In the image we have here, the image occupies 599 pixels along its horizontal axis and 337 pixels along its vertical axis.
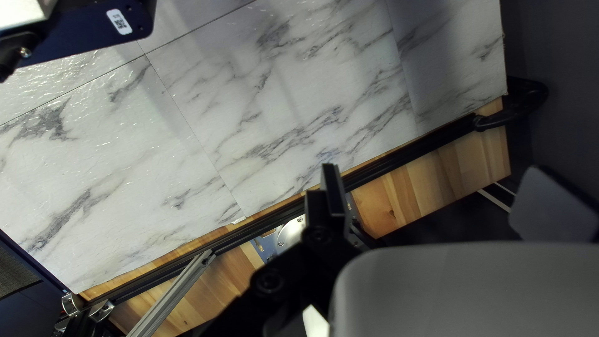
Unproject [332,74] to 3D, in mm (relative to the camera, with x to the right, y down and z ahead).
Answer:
(59, -133, 456)

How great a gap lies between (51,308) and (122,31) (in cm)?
81.8

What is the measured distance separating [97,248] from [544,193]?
558 mm

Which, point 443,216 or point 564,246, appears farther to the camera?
point 443,216

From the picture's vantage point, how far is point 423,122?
51.6cm

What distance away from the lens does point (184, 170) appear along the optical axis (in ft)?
1.569

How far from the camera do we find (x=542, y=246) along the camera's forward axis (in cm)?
8.0

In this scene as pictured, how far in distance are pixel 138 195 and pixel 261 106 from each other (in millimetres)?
222

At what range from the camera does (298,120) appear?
476 millimetres

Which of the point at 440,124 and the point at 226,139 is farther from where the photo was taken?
the point at 440,124

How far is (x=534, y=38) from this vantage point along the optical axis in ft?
1.638

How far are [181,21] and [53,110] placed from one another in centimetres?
19.6

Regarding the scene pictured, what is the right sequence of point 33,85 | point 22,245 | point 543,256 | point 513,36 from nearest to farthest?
point 543,256, point 33,85, point 22,245, point 513,36

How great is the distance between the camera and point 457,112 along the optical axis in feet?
1.704

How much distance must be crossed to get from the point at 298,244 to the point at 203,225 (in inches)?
17.44

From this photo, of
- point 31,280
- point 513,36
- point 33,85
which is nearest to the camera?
point 33,85

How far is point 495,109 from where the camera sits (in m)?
0.530

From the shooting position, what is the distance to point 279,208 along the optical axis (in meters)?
0.539

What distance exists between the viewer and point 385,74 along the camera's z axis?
471mm

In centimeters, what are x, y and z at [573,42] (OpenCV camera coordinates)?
(39.2, -17.6, 45.4)

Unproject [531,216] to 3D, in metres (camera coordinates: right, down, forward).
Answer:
(0.102, 0.019, 0.139)

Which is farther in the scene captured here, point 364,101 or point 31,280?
point 31,280

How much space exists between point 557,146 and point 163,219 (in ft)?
2.175
